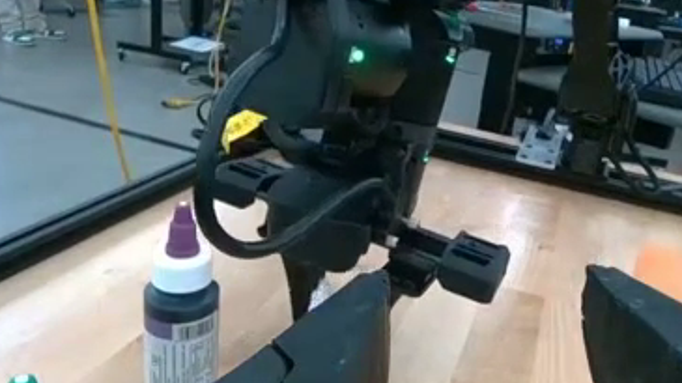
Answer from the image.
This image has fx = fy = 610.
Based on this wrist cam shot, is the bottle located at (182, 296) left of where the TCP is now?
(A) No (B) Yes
B
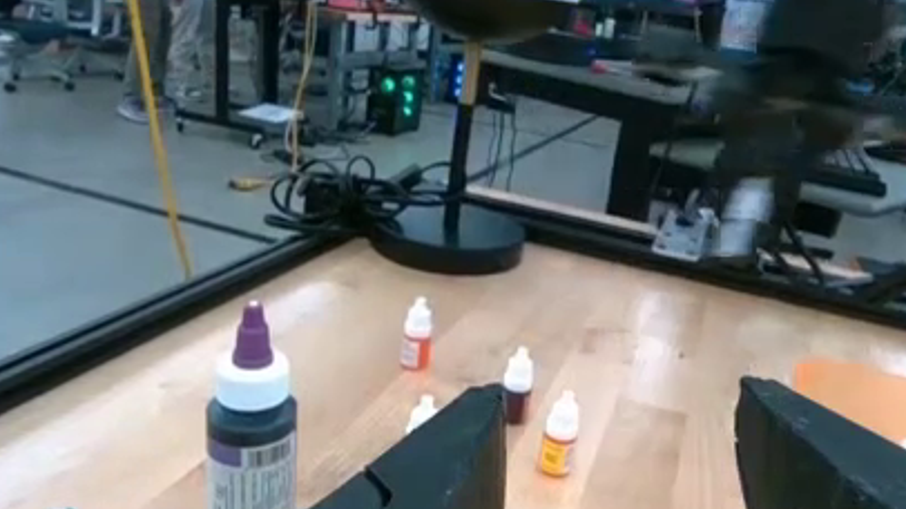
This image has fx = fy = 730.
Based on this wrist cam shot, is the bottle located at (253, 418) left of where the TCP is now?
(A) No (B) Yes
B
